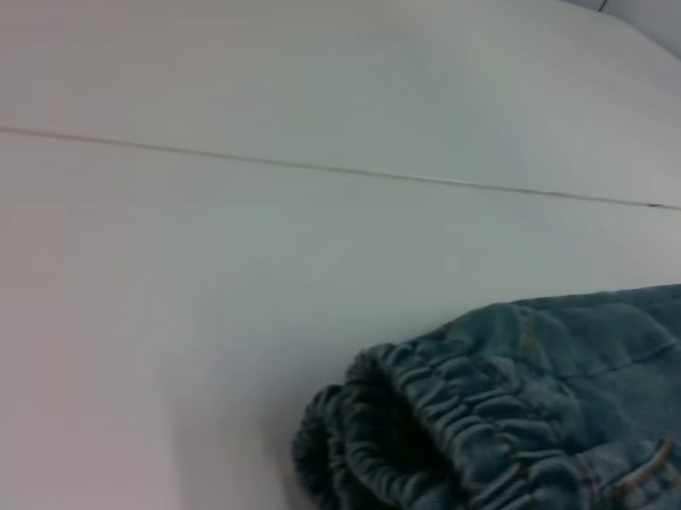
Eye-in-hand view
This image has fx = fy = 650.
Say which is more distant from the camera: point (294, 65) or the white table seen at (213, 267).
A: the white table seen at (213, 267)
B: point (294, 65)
B
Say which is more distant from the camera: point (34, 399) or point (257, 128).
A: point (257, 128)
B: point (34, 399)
A
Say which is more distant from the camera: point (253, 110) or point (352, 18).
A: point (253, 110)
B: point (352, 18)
B
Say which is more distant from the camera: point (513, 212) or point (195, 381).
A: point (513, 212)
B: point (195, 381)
A
